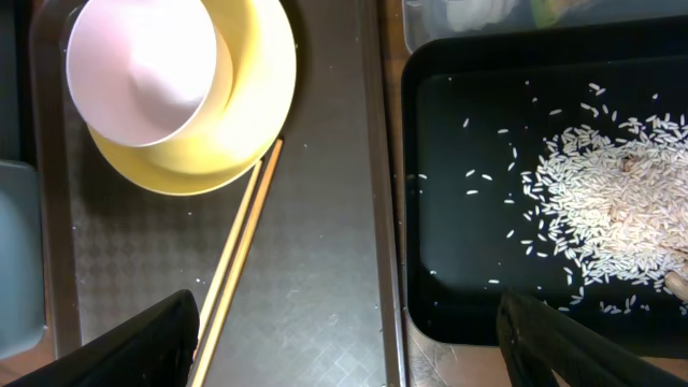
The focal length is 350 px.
Taken left-right from the claw, the black tray @ x=467, y=74 is located 3.4 inches to the right.
Counting only the direction the gripper points, the black tray @ x=467, y=74 is ahead of the jaw tips by 7.2 inches.
Along the tool axis, the yellow plate @ x=183, y=167 sits beyond the tool tip by 7.7 inches.
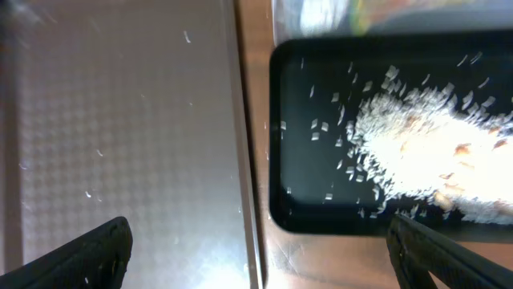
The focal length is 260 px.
Taken left-right from the claw, the black tray @ x=310, y=61 is located 2.4 inches to the right.
Counting only the direction the gripper points, the black tray @ x=310, y=61 is ahead of the jaw tips by 8.8 inches.
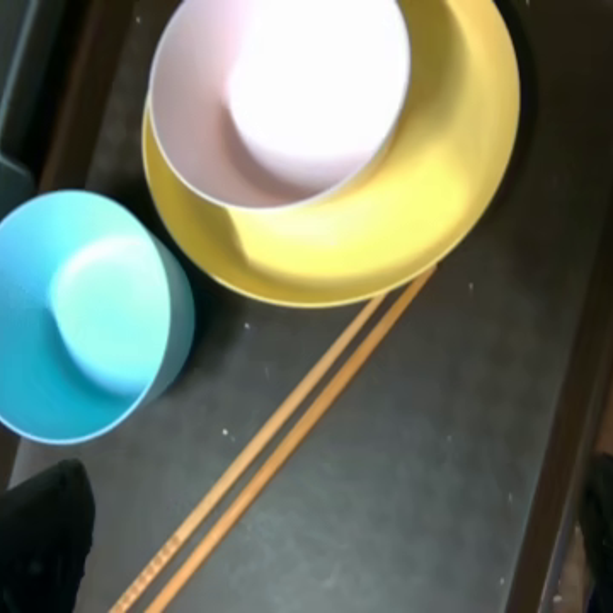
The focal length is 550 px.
Taken left-right from the claw, the white bowl @ x=280, y=79 is located 1.0 inches to the left.
Counting only the direction the gripper points, the white bowl @ x=280, y=79 is ahead of the jaw tips by 9.1 inches.
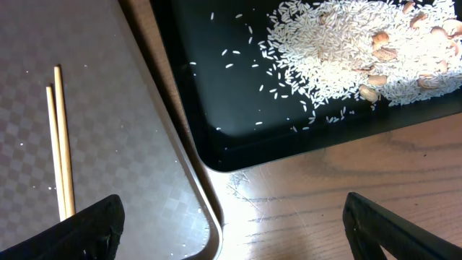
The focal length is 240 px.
Counting only the direction the gripper points, the black tray @ x=225, y=103 is ahead of the jaw tips by 6.0 inches.
